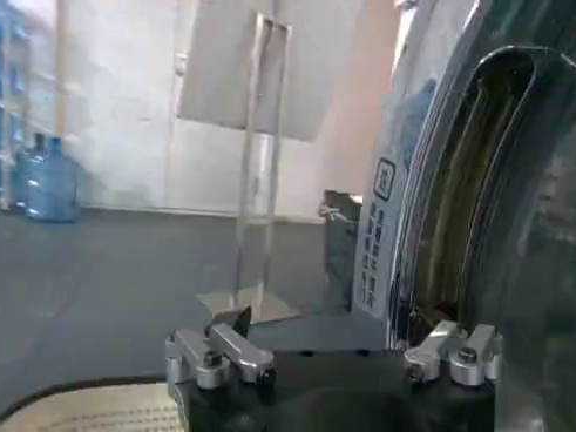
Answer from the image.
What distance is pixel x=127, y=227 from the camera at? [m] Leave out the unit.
2.76
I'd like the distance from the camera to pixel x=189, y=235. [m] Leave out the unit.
2.70
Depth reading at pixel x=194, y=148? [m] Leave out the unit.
3.21
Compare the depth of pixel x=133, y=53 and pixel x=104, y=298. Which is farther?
pixel x=133, y=53
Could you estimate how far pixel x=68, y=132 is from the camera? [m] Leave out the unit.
3.12
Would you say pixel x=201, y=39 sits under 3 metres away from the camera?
yes
